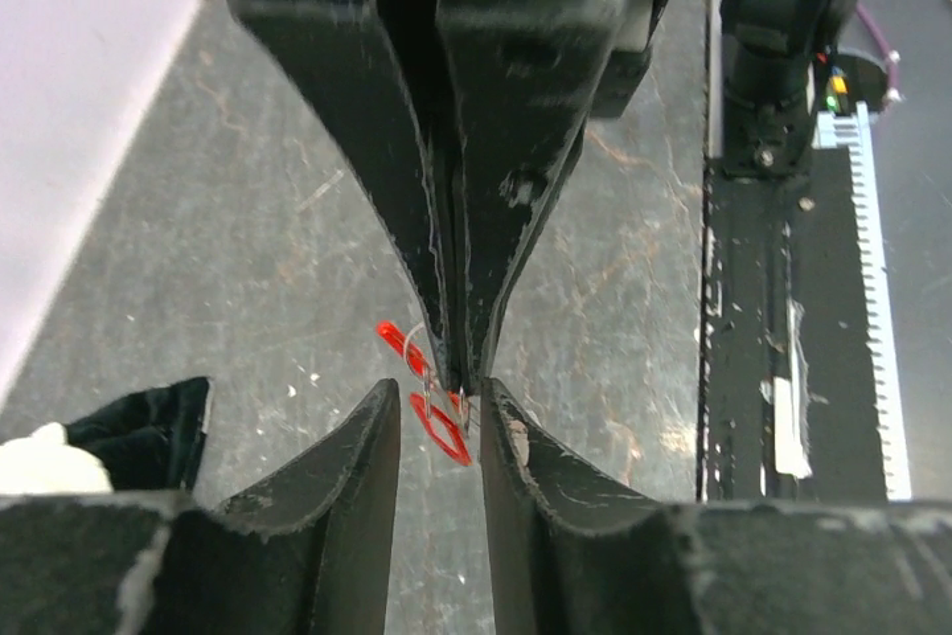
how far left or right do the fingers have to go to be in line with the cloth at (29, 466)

It comes to 31.9cm left.

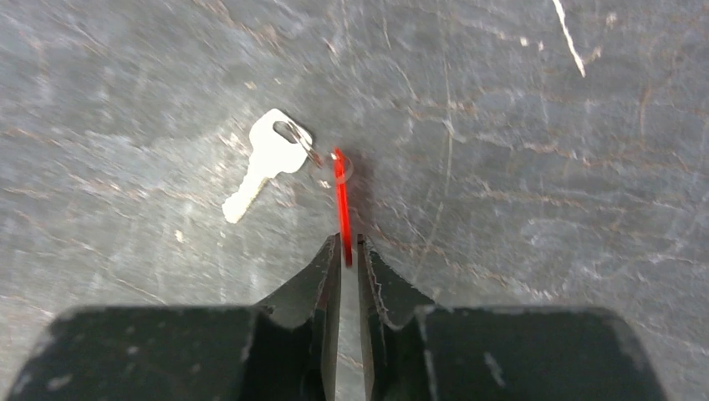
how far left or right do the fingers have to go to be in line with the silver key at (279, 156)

It comes to 3.0cm left.

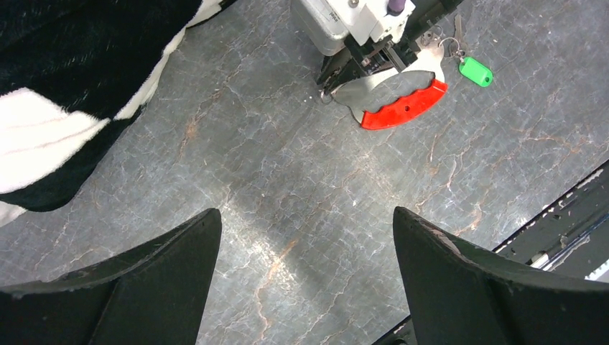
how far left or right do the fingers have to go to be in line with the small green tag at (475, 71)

It comes to 20.6cm right.

